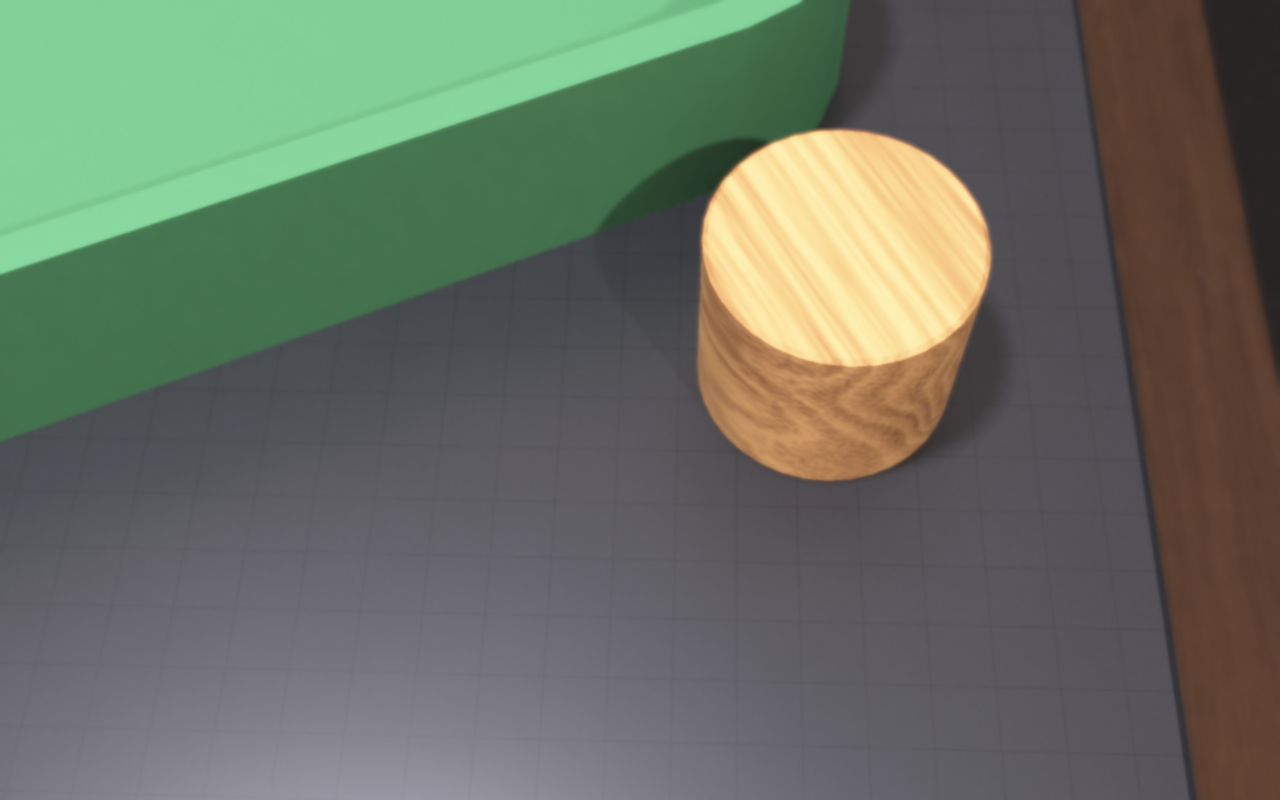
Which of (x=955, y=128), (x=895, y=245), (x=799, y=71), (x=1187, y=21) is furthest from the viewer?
(x=1187, y=21)

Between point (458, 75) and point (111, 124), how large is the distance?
70 mm

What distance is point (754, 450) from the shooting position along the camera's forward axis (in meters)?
0.27

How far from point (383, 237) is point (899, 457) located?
0.324ft

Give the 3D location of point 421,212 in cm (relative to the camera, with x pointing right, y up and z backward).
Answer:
(-3.8, 3.3, -26.6)

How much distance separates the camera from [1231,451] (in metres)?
1.03

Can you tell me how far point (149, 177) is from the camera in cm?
29.7

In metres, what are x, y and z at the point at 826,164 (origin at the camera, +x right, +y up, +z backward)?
(0.031, 0.039, -0.249)

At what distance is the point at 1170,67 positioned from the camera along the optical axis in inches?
46.95

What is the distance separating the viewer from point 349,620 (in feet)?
0.84

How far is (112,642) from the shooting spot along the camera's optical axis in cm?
25.3

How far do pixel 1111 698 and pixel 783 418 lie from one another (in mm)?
70

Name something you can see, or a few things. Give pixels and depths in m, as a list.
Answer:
- cylinder [836, 301]: 0.236 m

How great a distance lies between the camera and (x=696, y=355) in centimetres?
27.9

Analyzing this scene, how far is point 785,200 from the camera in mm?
246

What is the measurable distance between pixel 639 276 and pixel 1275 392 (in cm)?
87.9

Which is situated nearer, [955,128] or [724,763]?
[724,763]

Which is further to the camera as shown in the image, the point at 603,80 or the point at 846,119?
the point at 846,119
